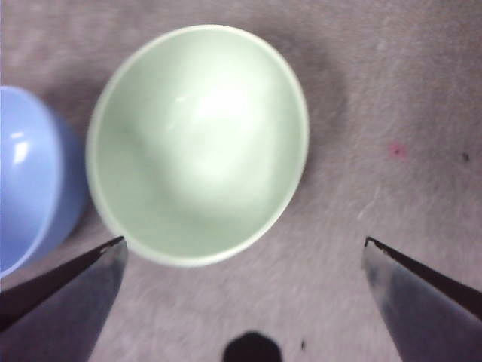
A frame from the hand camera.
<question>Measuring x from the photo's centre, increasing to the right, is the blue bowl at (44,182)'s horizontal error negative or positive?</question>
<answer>Negative.</answer>
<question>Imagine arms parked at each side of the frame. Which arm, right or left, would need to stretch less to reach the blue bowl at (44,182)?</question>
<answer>Left.</answer>
